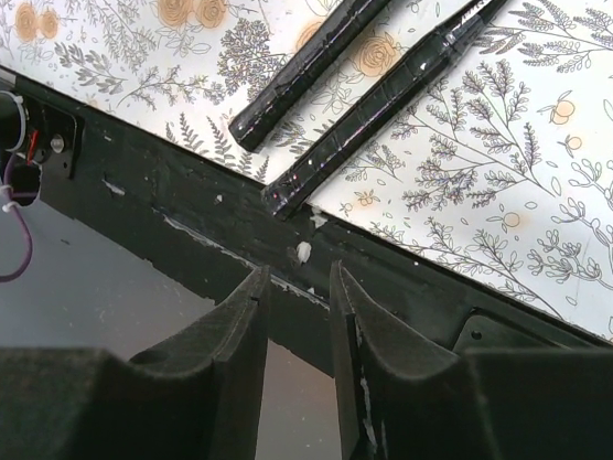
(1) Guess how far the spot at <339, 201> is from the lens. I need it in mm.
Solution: 317
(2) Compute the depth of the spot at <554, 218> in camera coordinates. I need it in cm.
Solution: 25.5
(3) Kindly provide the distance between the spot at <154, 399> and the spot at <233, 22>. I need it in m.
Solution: 0.343
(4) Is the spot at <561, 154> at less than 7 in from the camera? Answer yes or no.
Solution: no
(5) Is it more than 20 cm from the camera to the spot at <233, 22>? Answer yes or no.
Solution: yes
